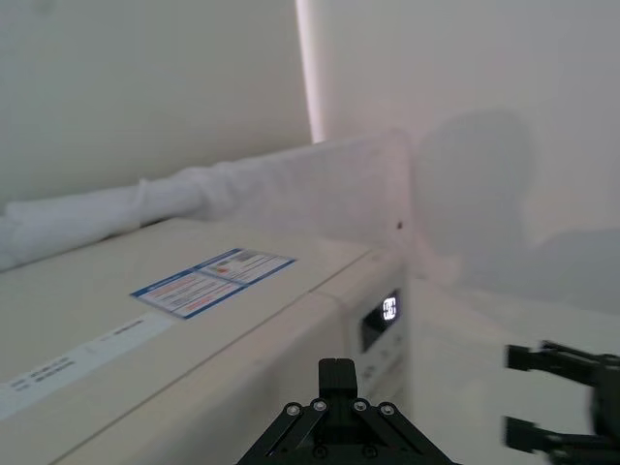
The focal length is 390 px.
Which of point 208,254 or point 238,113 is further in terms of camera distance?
point 238,113

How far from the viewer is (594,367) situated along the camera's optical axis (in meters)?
0.257

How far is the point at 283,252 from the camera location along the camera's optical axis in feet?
0.947

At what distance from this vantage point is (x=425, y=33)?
2.706ft

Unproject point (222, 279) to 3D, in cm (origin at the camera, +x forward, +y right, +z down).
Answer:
(25.1, -6.0, 3.0)

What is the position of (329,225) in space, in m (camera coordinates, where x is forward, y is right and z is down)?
(0.700, 0.030, -0.014)

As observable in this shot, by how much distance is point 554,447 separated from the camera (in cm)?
21.2

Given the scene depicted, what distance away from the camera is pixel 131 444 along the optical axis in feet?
0.424

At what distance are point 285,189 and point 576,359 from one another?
43.1cm

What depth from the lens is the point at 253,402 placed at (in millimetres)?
164

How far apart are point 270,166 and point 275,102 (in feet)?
0.950

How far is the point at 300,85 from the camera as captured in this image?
870 millimetres

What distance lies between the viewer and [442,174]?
0.901 metres

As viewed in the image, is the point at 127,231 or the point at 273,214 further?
the point at 273,214

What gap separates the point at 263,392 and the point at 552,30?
0.875 m

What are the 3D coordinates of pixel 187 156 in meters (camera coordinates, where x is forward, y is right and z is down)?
(0.626, -0.206, -0.125)

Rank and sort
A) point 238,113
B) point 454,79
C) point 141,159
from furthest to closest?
point 454,79 → point 238,113 → point 141,159

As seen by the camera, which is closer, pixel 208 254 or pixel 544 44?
pixel 208 254

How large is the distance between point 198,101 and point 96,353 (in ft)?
1.768

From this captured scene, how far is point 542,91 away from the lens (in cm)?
76.9

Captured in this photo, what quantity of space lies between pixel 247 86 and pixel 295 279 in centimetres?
59.1

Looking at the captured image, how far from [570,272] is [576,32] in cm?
49.3

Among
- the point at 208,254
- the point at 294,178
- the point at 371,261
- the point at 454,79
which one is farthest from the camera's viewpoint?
the point at 454,79
